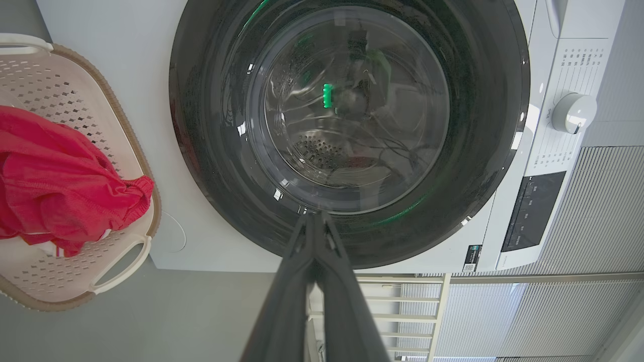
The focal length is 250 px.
depth from camera for the spot at pixel (349, 35)
Measure in mm. A rough figure will do. Say it as you would aloud.

Three hundred fourteen millimetres.

If you measured straight from the spot at pixel (302, 13) to the spot at pixel (590, 26) with a ruler, what would you get, in mm? A rough figure will do. Say it as you would aloud.

Three hundred thirty-four millimetres.

From where this photo was taken, how far away is the spot at pixel (366, 23), in mm? A rough figure will do. Say it as you would aloud.

Three hundred one millimetres.

Guess how far the spot at pixel (590, 26) is from the lens. Measure in mm. A rough figure will do. Say it as you would aloud.

Two hundred sixty millimetres.

Report the depth value at the spot at pixel (302, 13). Measure in mm. A rough figure will do. Say it as you would aloud.

Two hundred ninety-three millimetres.

Depth of the spot at pixel (405, 58) from the viewer, in mm? A rough figure will do. Say it as you would aloud.

Three hundred ten millimetres.

distance from camera to the spot at pixel (480, 149), in mm? A rough figure will do. Say it as you would aloud.

Three hundred nine millimetres.

What depth does the camera see the spot at pixel (111, 56) at, in mm? A rough figure will do. Say it as you would aloud.

Three hundred twenty-nine millimetres.

